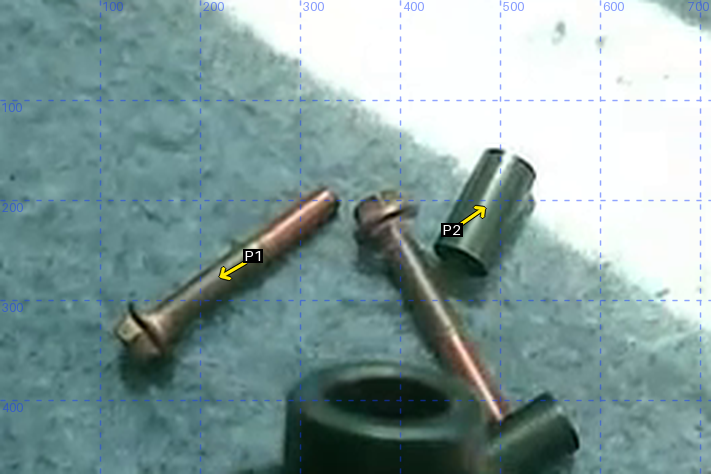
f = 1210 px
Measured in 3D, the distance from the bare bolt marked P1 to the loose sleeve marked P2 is 78mm.
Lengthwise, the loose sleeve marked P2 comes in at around 37mm.
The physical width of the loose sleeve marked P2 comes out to 19mm.
